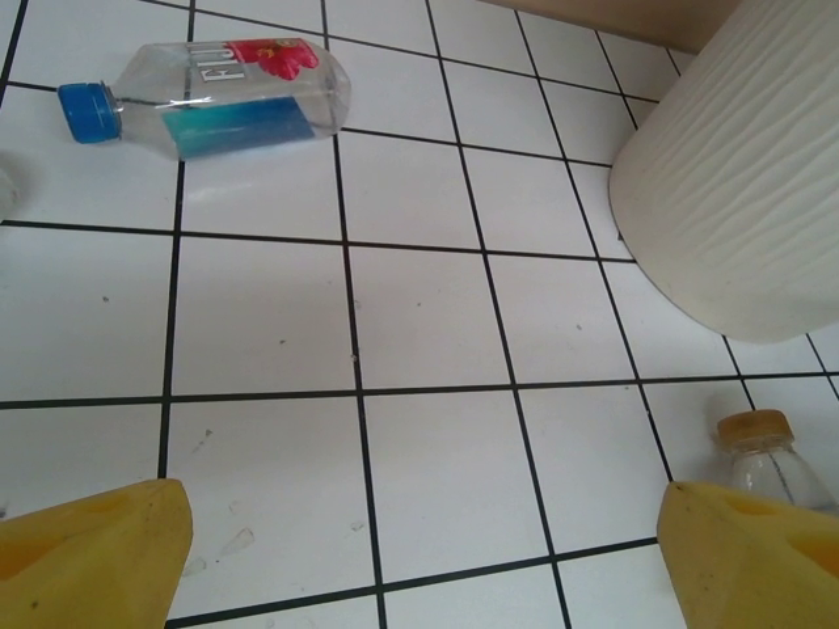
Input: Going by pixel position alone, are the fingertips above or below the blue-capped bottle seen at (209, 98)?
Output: below
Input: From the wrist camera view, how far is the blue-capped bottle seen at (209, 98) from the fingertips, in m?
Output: around 0.290 metres
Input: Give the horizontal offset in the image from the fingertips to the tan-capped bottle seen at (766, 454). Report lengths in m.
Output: 0.224 metres to the right
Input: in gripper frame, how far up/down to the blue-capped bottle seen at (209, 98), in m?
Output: 0.053 metres up
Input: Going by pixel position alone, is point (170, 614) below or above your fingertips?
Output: below
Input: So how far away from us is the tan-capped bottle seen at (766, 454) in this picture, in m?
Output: around 0.334 metres
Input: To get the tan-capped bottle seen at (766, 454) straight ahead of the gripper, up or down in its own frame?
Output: down
